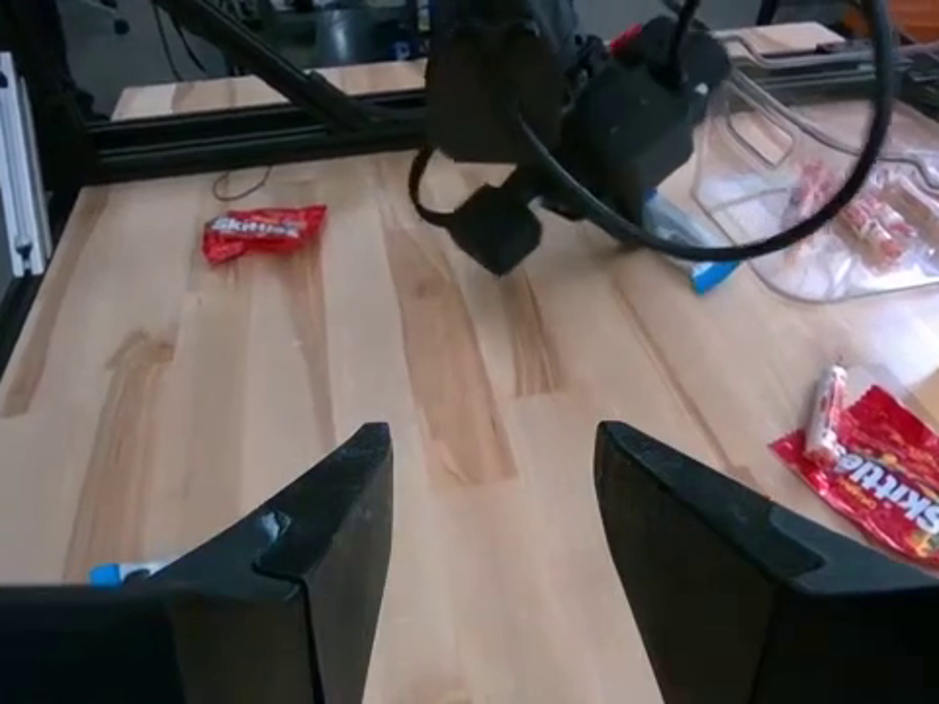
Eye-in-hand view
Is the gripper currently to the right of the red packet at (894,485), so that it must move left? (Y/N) N
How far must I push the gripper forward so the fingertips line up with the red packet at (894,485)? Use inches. 6.0 in more.
